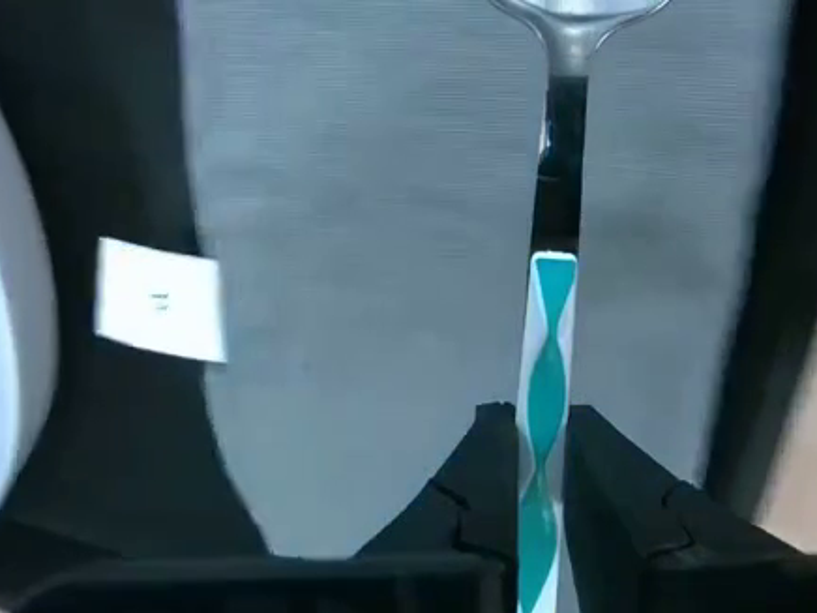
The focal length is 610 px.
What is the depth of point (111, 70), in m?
0.153
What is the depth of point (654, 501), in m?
0.071
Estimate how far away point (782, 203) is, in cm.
11.6
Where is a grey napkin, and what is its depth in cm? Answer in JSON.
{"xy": [366, 244], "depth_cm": 14.1}
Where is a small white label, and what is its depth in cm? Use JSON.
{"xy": [160, 300], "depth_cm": 15.3}
